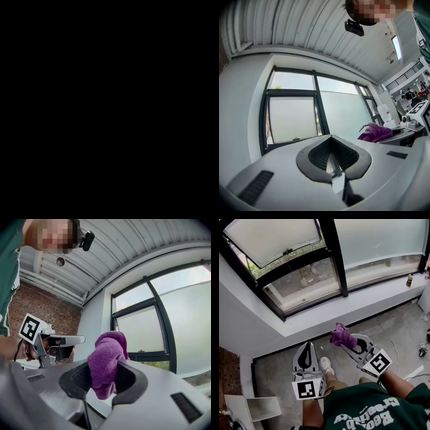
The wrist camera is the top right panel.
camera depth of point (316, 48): 114.3 centimeters
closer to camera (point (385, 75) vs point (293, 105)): Point (293, 105)
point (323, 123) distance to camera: 94.4 centimeters
